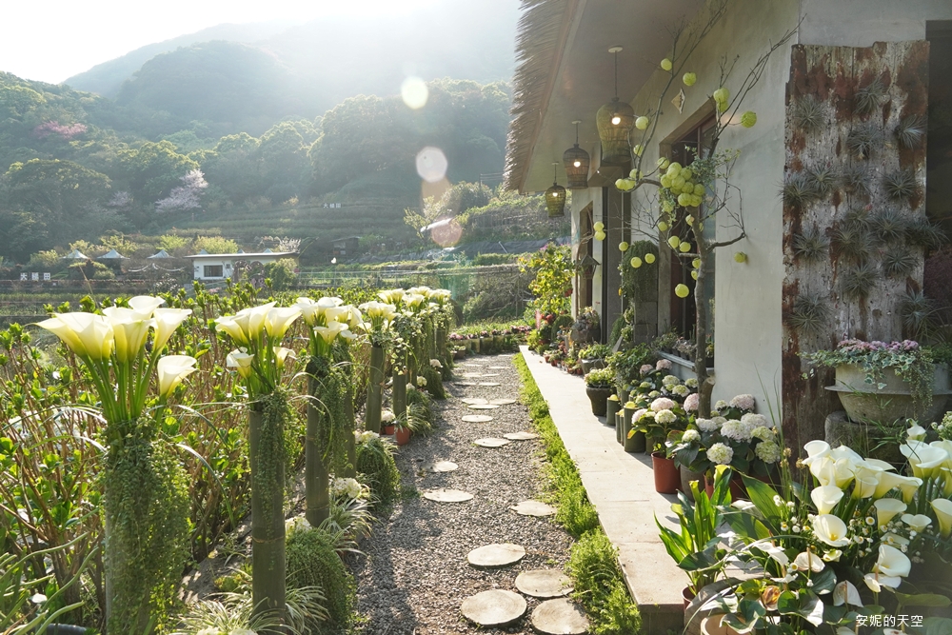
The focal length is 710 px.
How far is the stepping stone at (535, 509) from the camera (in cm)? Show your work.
Endpoints: (512, 506), (555, 512)
Real size ≈ 25.5 cm
Apparent size = √((555 − 512)² + (512 − 506)²) = 43 px
Distance from the camera = focal length × real size / apparent size = 710 × 25.5 / 43 = 421.0 cm
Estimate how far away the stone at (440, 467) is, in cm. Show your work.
Endpoints: (418, 470), (458, 466)
Real size ≈ 29.7 cm
Apparent size = √((458 − 418)² + (470 − 466)²) = 40 px
Distance from the camera = focal length × real size / apparent size = 710 × 29.7 / 40 = 527.2 cm
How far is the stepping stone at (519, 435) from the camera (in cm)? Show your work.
Endpoints: (505, 437), (536, 434)
Real size ≈ 27.2 cm
Apparent size = √((536 − 505)² + (437 − 434)²) = 31 px
Distance from the camera = focal length × real size / apparent size = 710 × 27.2 / 31 = 623.0 cm
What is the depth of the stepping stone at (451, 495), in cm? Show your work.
Endpoints: (422, 495), (473, 495)
Real size ≈ 31.8 cm
Apparent size = 473 − 422 = 51 px
Distance from the camera = focal length × real size / apparent size = 710 × 31.8 / 51 = 442.7 cm
